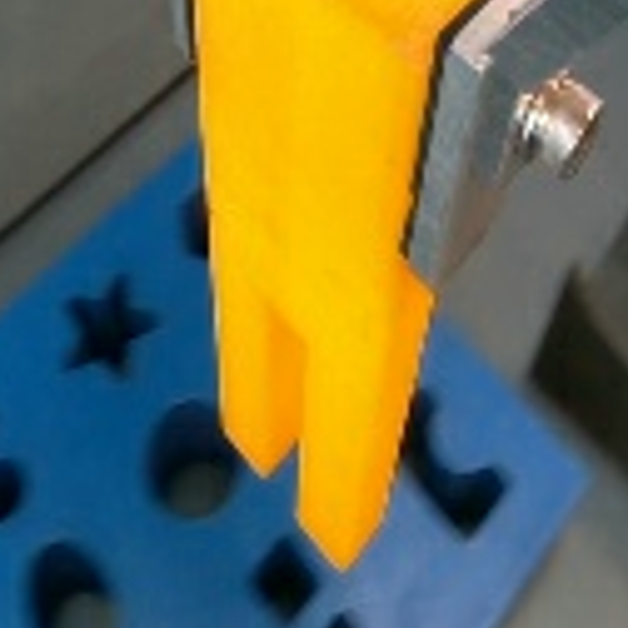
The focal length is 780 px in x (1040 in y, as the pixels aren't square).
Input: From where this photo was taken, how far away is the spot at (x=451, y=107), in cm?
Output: Approximately 11.3cm.
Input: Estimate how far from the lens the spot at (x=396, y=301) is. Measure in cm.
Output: Roughly 15.2cm.
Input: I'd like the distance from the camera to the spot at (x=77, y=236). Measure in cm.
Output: 43.7cm from the camera.
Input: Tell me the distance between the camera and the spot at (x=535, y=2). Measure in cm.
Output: It's 10.7cm away.
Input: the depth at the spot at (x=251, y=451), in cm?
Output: Close to 24.5cm.
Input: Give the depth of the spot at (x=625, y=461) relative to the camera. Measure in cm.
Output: 38.5cm or so.
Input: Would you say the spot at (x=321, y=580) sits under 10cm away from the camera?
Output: no
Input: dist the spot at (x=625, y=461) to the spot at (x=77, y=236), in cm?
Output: ~30.2cm
